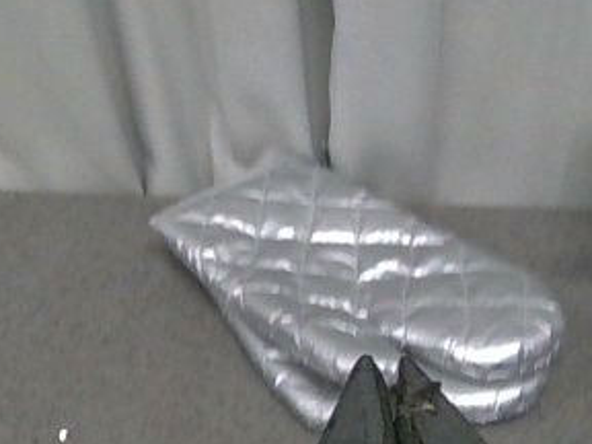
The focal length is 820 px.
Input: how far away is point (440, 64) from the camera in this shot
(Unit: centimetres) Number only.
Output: 61.7
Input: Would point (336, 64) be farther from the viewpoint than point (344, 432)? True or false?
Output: True
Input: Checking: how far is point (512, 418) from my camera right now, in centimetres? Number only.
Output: 48.4
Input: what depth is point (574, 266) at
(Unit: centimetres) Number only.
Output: 61.4
